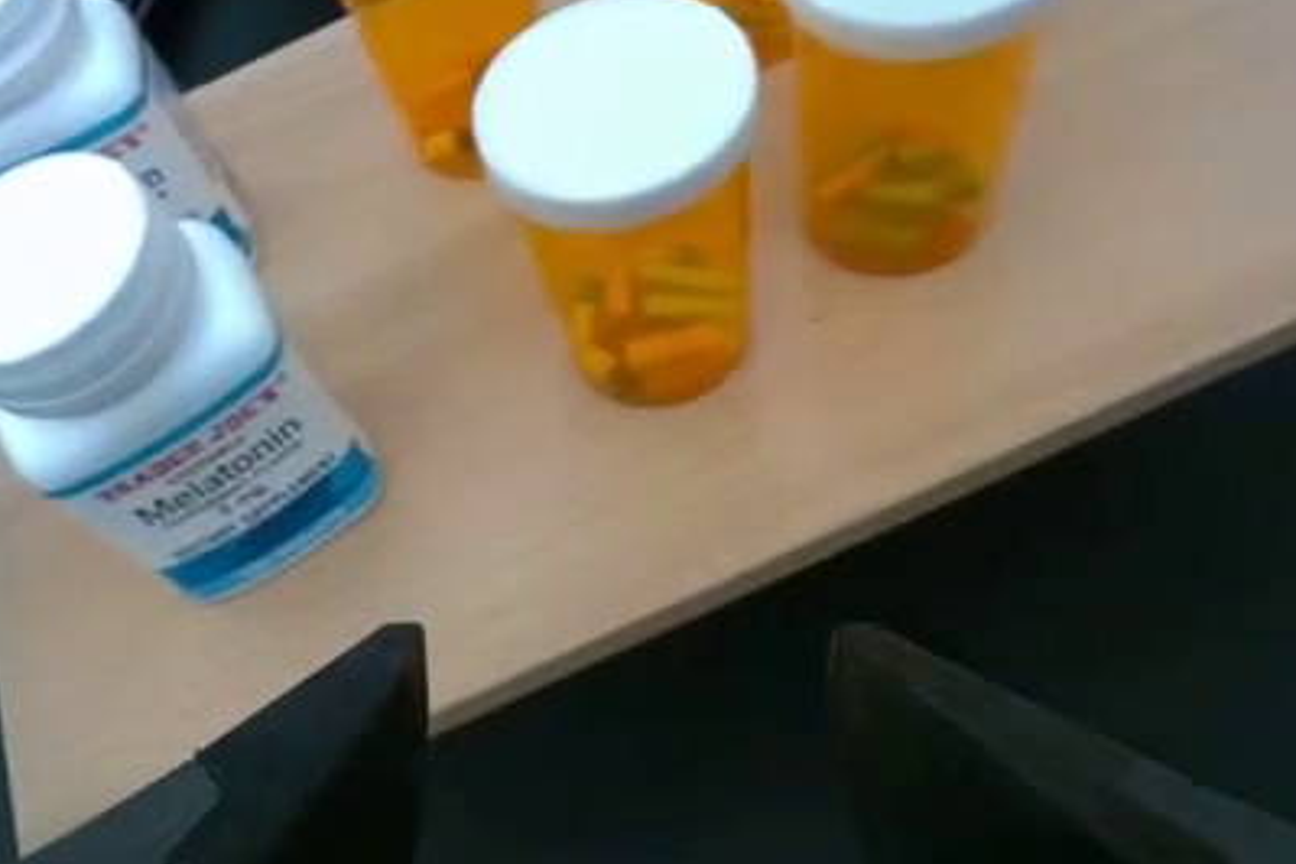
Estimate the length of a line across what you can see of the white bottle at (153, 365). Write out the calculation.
Real span ≈ 4.7 cm
Opposite edges: (24, 472), (255, 282)
Span in the image = √((255 − 24)² + (472 − 282)²) = 299 px
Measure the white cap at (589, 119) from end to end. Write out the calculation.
Real span ≈ 4.3 cm
Opposite edges: (486, 159), (754, 58)
Span in the image = √((754 − 486)² + (159 − 58)²) = 286 px
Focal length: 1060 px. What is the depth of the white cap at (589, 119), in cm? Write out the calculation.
Distance from the camera = focal length × real span / span in the image = 1060 × 4.3 / 286 = 15.9 cm
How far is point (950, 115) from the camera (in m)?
0.174
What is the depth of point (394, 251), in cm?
24.6
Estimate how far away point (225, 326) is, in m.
0.164
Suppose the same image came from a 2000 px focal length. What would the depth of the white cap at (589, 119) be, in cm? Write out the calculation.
Distance from the camera = focal length × real span / span in the image = 2000 × 4.3 / 286 = 30.1 cm
